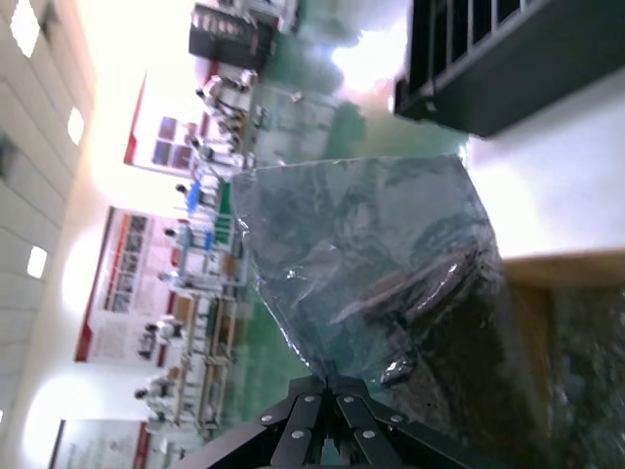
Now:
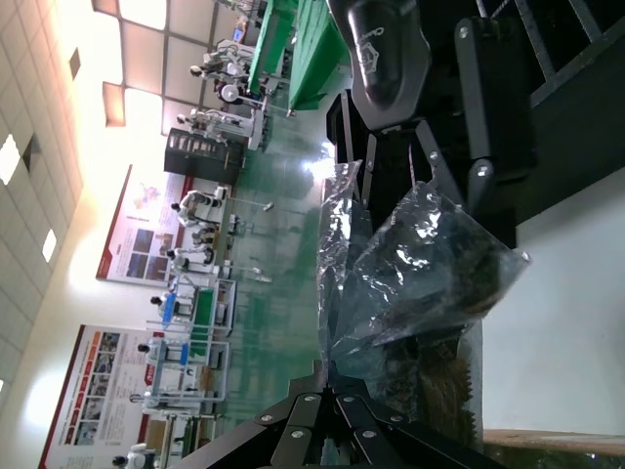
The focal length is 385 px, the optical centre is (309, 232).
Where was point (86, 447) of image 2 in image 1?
[121, 314]
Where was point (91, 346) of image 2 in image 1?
[121, 227]
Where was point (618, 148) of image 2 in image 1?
out of view
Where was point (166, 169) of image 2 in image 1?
[190, 51]
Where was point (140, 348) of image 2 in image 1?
[166, 232]
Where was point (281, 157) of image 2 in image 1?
[314, 44]
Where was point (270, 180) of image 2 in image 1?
[301, 68]
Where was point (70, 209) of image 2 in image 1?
[94, 89]
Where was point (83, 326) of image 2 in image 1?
[113, 208]
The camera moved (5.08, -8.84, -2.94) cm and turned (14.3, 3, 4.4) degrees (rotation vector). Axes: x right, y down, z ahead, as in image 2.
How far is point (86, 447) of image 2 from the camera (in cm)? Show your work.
Match in image 1: (121, 314)
Lens distortion: small
Corrected for the turn = (121, 314) rotated by (-14.3, -3, -4.4) degrees = (87, 444)
Disparity in y = 444 − 447 = -3 px, too small to triangulate
Depth ≈ 611.9 cm
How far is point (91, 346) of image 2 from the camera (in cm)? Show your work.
Match in image 1: (121, 227)
Lens distortion: small
Corrected for the turn = (121, 227) rotated by (-14.3, -3, -4.4) degrees = (92, 342)
Disparity in y = 342 − 346 = -4 px, too small to triangulate
Depth ≈ 661.5 cm
